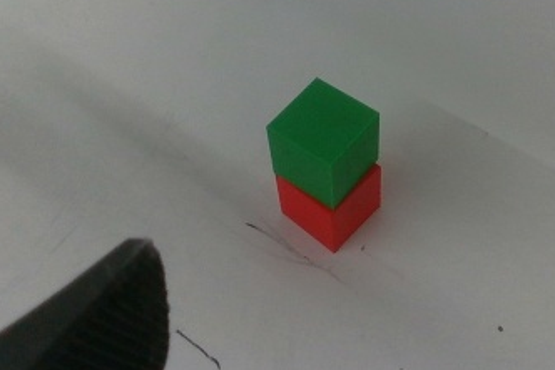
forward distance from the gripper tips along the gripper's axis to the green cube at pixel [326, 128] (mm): 315
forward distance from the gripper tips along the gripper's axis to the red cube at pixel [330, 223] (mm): 327
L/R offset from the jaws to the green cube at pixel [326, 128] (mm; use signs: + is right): -25
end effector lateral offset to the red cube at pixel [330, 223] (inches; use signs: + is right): -1
